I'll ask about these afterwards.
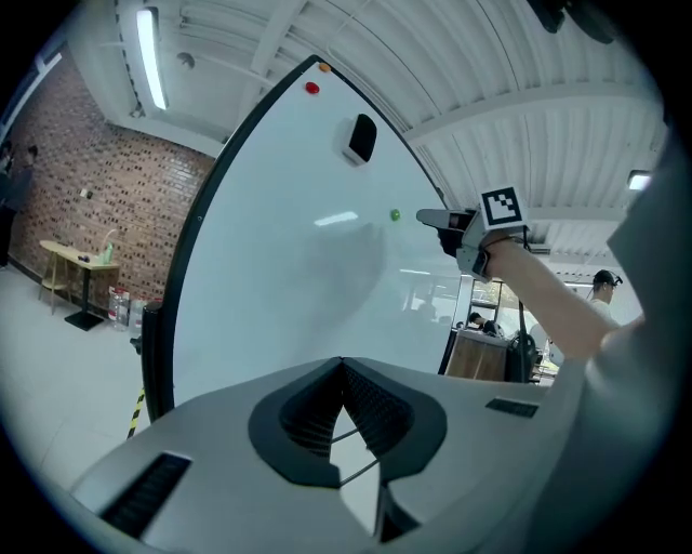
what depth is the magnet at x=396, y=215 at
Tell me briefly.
Looks like 15.3 in.

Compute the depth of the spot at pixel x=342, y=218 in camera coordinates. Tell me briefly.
Estimated at 11.3 in.

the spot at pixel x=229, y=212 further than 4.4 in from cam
Yep

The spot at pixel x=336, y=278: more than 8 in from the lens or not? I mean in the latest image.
Yep

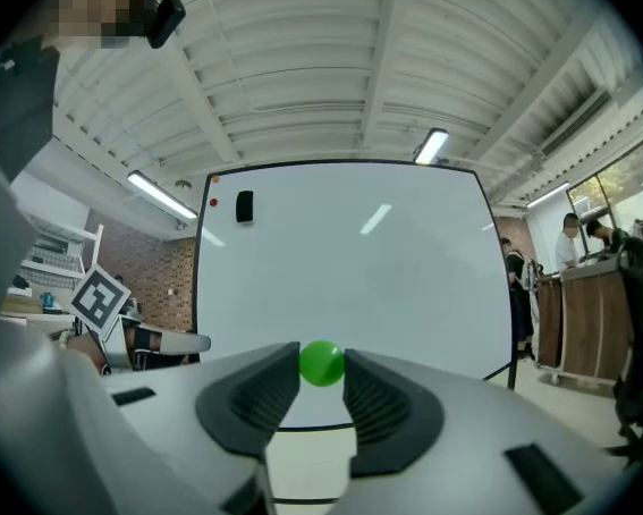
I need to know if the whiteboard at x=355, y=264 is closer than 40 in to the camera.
Yep

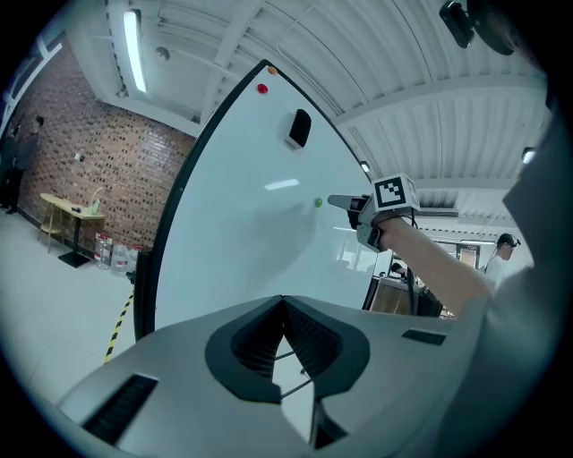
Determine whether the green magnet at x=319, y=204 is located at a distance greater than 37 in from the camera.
Nope

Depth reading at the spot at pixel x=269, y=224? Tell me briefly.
12.2 in.

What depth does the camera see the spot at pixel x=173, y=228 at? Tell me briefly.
Roughly 7.5 in from the viewpoint.

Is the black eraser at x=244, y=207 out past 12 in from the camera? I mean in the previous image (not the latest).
Yep

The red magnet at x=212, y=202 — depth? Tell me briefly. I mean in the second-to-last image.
Depth: 21.3 in.

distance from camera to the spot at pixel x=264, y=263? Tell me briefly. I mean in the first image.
Roughly 8.2 in.

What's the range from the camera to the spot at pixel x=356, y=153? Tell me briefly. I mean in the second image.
Close to 75.2 in.

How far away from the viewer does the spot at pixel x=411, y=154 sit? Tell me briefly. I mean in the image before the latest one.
About 78.4 in from the camera.

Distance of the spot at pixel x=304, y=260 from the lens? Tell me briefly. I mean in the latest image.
Its depth is about 15.4 in.

